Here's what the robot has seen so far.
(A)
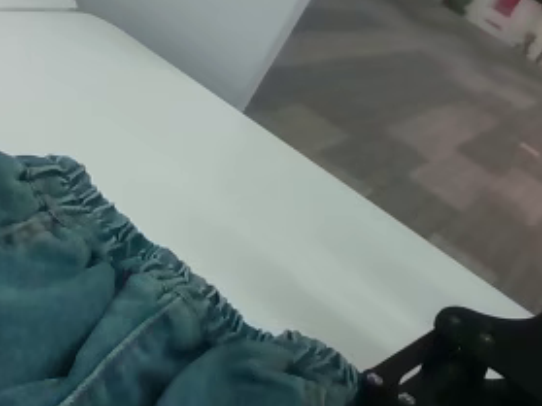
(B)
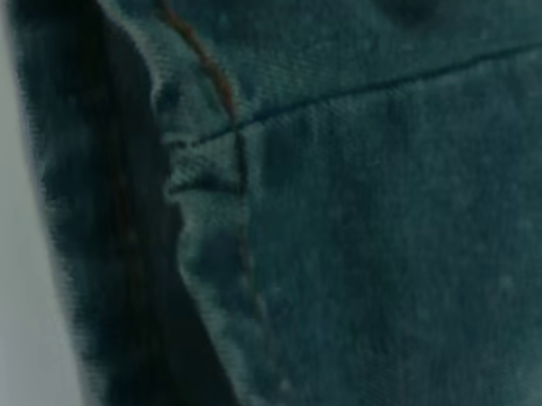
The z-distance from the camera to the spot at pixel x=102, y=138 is 19.2 centimetres.
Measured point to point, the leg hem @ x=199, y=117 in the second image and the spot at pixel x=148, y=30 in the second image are 1.6 centimetres apart.
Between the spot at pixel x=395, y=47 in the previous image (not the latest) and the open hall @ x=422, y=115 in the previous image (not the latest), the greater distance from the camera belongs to the spot at pixel x=395, y=47 in the previous image (not the latest).
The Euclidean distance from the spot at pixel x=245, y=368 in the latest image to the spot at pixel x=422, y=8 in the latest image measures 8.1 centimetres.
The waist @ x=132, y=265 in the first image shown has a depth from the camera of 49.8 centimetres.
